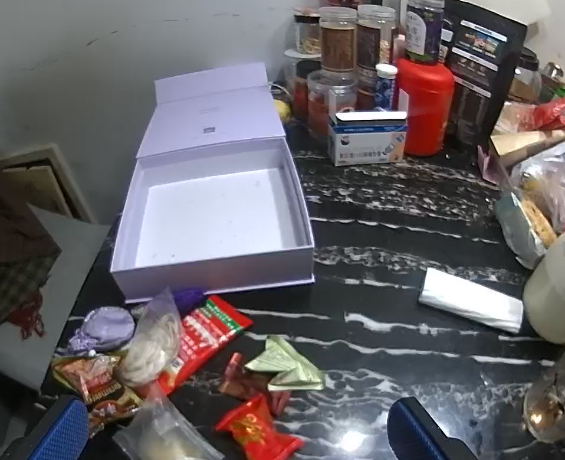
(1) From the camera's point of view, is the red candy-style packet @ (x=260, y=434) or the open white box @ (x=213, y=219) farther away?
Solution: the open white box
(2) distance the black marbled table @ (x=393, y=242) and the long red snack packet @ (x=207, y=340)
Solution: 10 inches
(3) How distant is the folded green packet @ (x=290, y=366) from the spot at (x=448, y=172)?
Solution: 17 inches
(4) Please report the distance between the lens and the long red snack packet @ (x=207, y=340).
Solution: 14 inches
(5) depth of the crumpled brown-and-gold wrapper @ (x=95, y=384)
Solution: 11 inches
